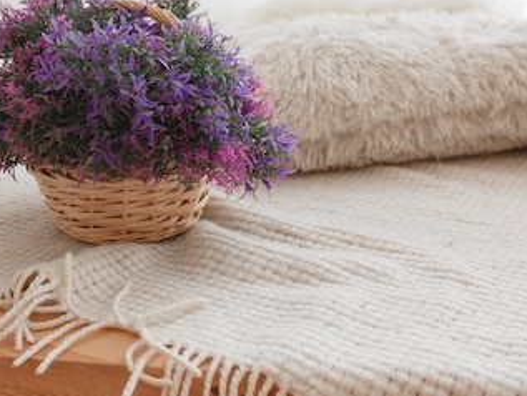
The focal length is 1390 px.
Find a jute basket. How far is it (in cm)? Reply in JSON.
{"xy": [125, 195], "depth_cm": 126.6}
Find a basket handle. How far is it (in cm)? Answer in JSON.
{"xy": [147, 10], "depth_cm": 128.0}
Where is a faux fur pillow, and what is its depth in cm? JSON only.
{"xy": [428, 80], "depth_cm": 160.0}
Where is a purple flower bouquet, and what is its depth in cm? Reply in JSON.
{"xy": [122, 94], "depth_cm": 117.5}
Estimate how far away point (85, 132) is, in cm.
119.6
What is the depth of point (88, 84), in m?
1.191
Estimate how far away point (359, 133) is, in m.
1.587
